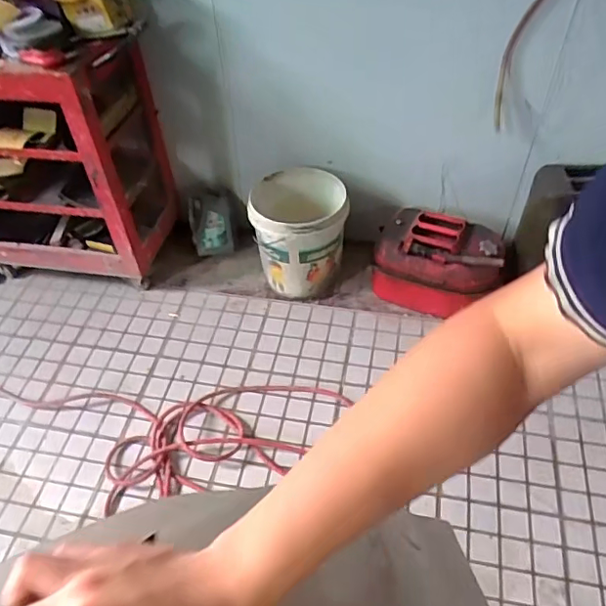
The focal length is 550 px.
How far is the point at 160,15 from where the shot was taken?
1446mm

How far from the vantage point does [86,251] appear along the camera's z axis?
6.585ft

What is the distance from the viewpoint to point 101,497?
1.555 meters

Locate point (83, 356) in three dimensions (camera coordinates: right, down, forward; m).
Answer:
(-0.763, 0.185, 1.907)

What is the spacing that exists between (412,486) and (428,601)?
51.6 centimetres

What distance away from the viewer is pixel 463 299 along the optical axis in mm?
1789

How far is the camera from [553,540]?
1419 mm

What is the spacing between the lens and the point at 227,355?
6.102 ft

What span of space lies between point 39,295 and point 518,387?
213.4cm

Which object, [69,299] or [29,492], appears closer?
[29,492]

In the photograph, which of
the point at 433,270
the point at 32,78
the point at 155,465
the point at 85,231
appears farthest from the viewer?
the point at 85,231

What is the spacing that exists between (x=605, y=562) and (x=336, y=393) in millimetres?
830

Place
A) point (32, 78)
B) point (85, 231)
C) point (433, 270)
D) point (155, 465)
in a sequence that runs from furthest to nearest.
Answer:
point (85, 231) > point (433, 270) > point (155, 465) > point (32, 78)

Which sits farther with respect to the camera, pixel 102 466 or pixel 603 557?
pixel 102 466

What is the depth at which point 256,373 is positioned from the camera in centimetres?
180.9

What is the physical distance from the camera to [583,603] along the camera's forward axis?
51.67 inches

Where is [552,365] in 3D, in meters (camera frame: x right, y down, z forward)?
(0.161, 0.040, 0.354)

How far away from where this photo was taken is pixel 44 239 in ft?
6.688

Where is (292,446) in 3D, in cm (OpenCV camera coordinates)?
(-3.0, 42.0, 161.1)

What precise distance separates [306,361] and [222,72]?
939 millimetres

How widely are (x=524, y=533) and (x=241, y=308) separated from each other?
45.65 inches

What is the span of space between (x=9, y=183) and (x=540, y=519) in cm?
190.5

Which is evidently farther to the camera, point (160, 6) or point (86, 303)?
point (86, 303)
